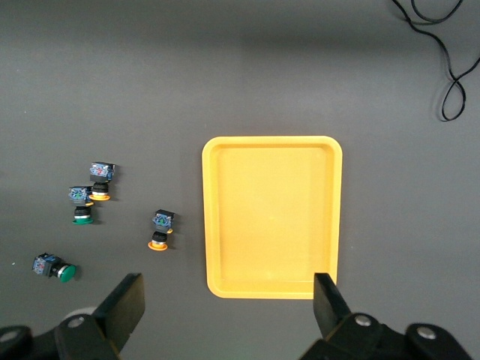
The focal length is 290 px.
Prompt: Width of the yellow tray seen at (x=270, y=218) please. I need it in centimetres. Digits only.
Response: 26.8

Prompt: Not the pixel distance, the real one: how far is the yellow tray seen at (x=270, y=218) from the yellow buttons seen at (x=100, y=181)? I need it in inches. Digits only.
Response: 14.0

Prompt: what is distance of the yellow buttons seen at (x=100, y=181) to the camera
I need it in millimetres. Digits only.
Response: 588

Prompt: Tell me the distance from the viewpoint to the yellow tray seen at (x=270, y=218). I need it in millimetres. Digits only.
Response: 601

